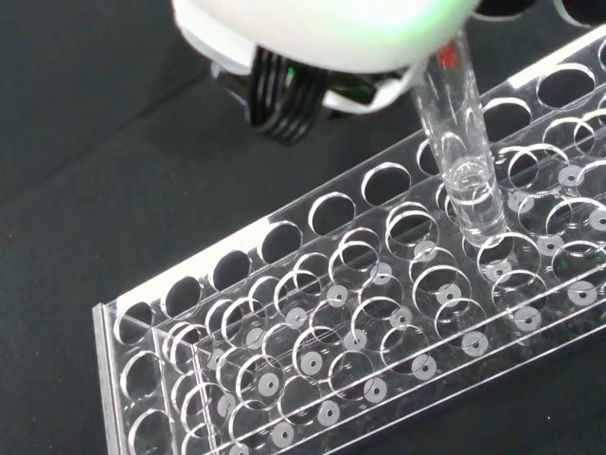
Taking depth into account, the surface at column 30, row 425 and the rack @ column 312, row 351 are 18.6 centimeters apart.
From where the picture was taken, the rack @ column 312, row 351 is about 26.0 centimeters away.
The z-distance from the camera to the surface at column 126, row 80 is 43.2 centimeters.
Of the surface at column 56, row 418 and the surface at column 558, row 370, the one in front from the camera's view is the surface at column 558, row 370.
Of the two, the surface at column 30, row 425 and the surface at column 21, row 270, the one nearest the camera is the surface at column 30, row 425.
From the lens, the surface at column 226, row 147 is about 35.9 centimeters away.
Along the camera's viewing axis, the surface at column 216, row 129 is 36.9 centimeters out.
